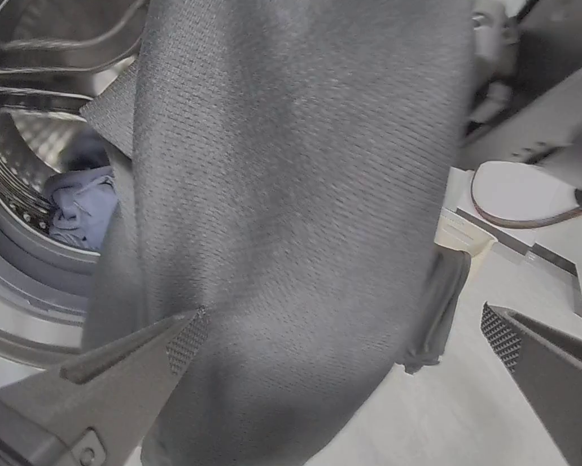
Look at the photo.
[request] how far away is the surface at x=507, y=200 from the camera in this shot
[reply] 192.0 cm.
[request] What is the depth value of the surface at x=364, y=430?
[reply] 53.7 cm.
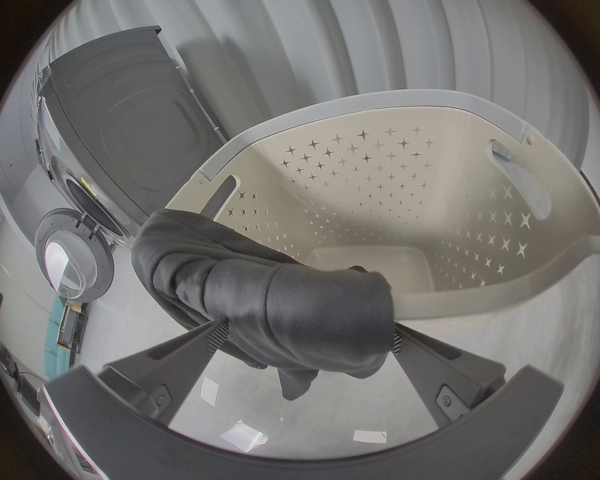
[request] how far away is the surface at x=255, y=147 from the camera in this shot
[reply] 25.5 cm.
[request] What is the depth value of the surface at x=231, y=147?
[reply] 23.1 cm.
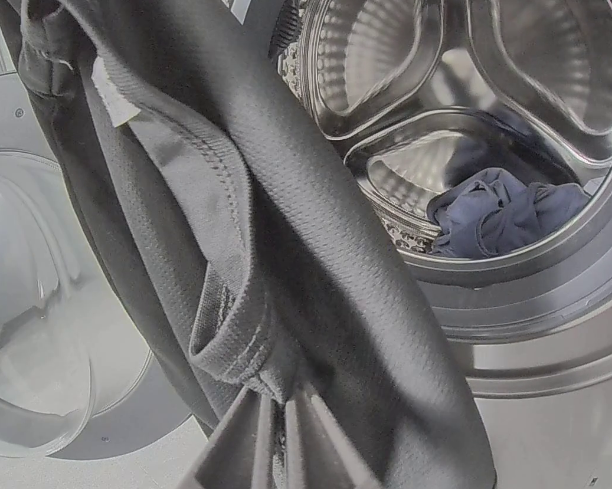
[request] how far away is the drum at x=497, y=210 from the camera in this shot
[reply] 29.2 cm.
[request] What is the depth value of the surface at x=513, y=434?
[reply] 24.2 cm.
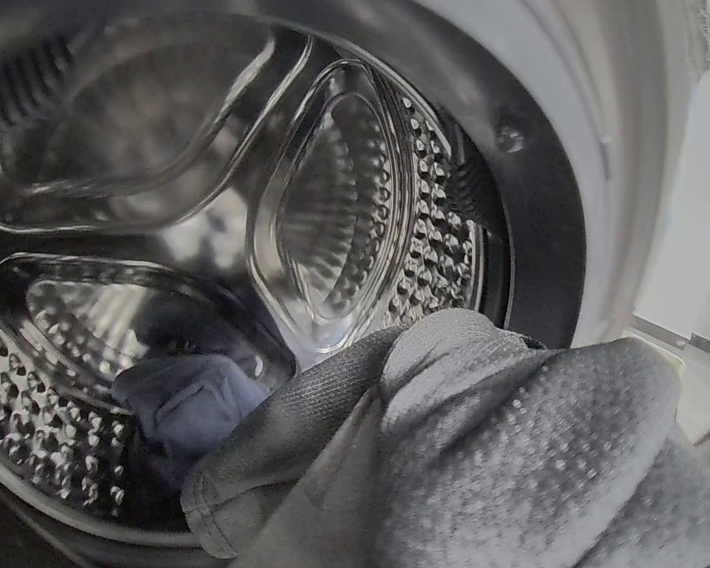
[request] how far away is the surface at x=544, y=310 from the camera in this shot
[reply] 14.8 cm.
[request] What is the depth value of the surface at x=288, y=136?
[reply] 30.9 cm.
